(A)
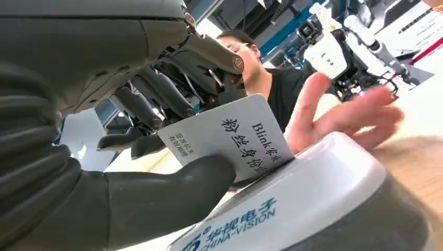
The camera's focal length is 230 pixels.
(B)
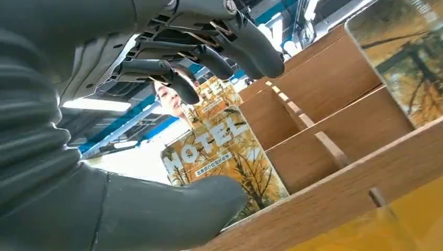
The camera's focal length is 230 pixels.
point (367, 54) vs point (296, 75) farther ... point (296, 75)
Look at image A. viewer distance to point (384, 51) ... 5 feet
